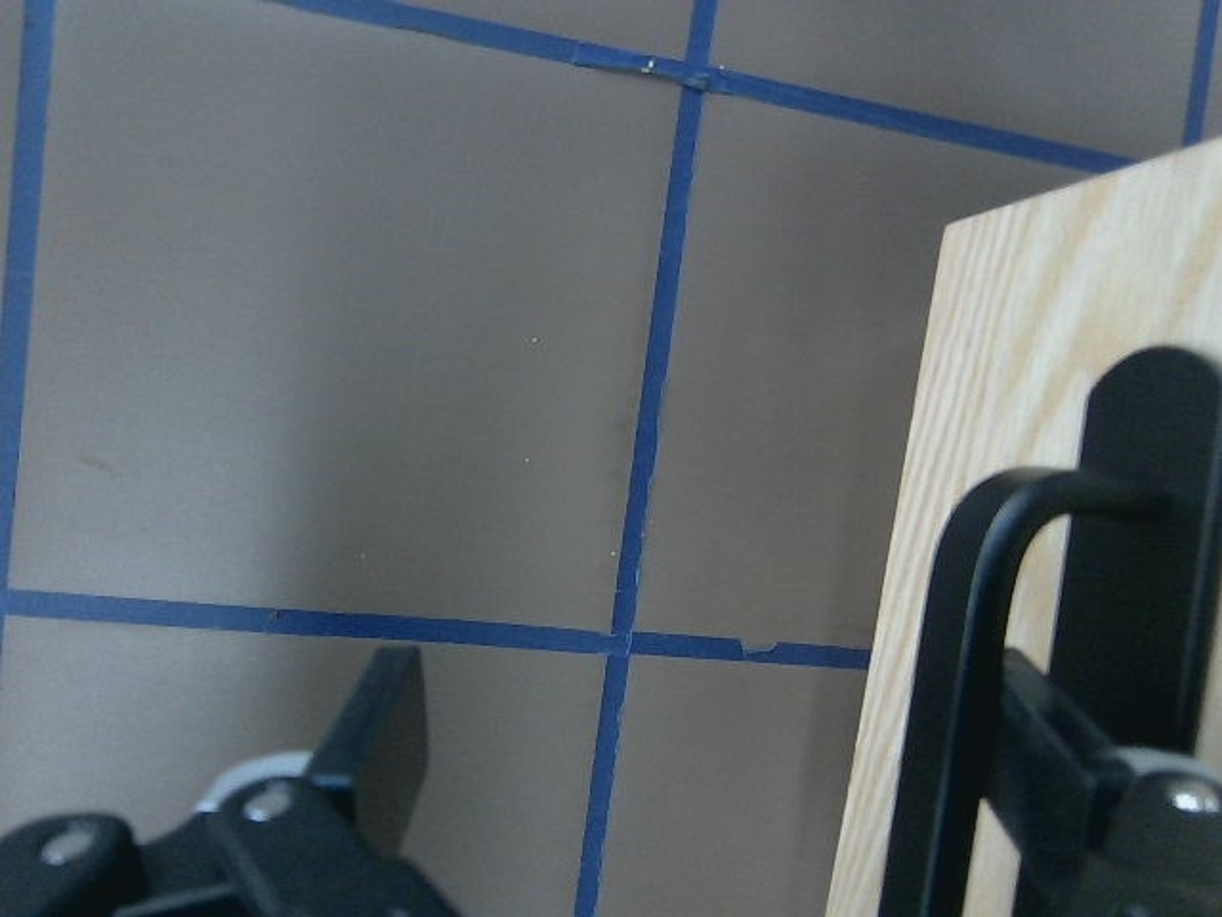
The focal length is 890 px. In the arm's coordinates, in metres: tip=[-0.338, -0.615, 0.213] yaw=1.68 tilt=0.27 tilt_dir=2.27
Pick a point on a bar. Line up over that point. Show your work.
Bar: pixel (955, 650)
Spot straight below the gripper: (553, 522)
Gap right in the picture ≈ 0.030 m
Gap up in the picture ≈ 0.012 m (as if seen from straight overhead; perspective puts the point's pixel below the landing spot)
Picture right, in the arm's axes = (cos(yaw), sin(yaw)) = (cos(1.68), sin(1.68)) = (-0.109, 0.994)
Picture up, in the arm's axes = (-sin(yaw), cos(yaw)) = (-0.994, -0.109)
Move = gap right · picture right + gap up · picture up = 0.030 · (-0.109, 0.994) + 0.012 · (-0.994, -0.109) = (-0.015, 0.029) m
New position = tip + move = (-0.338, -0.615) + (-0.015, 0.029) = (-0.353, -0.586) m
Length of the move = √((-0.015)² + 0.029²) = 0.033 m
Already lined up (within 0.02 m)? 0.033 ≥ 0.02, so no
